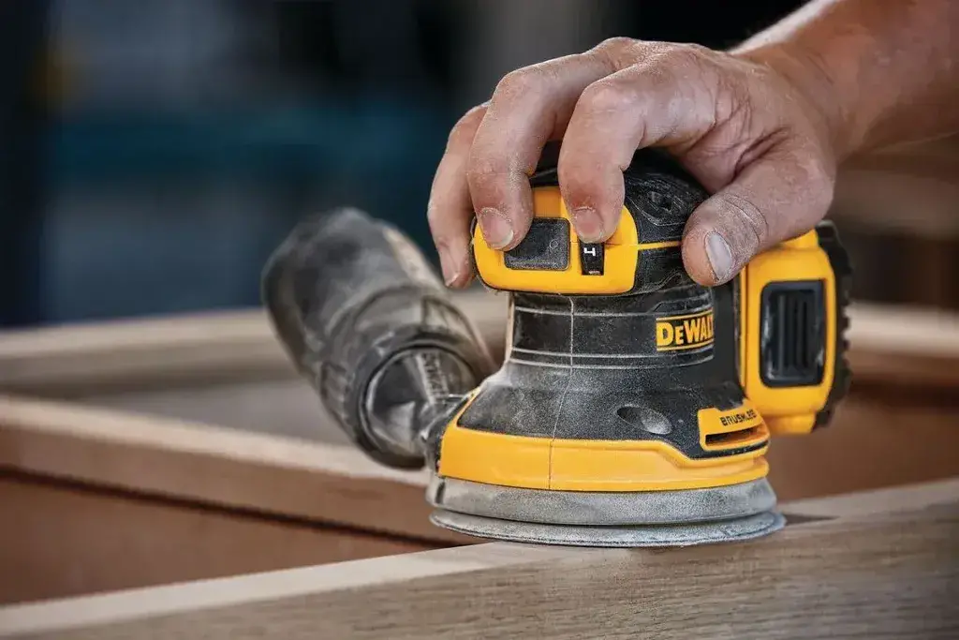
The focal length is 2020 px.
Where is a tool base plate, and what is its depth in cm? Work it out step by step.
Position in the image: (611, 532)
Edges: (430, 518), (777, 529)
Apparent span = sqrt((777 - 430)^2 + (529 - 518)^2) = 347 px
Actual span: about 12.5 cm
Distance = focal length * actual span / apparent span = 2020 * 12.5 / 347 = 72.8 cm
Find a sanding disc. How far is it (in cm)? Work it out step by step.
Position in the image: (605, 514)
Edges: (435, 512), (784, 517)
Apparent span = sqrt((784 - 435)^2 + (517 - 512)^2) = 349 px
Actual span: about 12.5 cm
Distance = focal length * actual span / apparent span = 2020 * 12.5 / 349 = 72.3 cm
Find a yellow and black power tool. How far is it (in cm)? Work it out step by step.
Position in the image: (575, 364)
Edges: (283, 341), (844, 389)
Apparent span = sqrt((844 - 283)^2 + (389 - 341)^2) = 563 px
Actual span: about 20.7 cm
Distance = focal length * actual span / apparent span = 2020 * 20.7 / 563 = 74.3 cm
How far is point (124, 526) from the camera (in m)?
0.935
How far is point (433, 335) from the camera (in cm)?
84.8
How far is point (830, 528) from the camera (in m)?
0.744
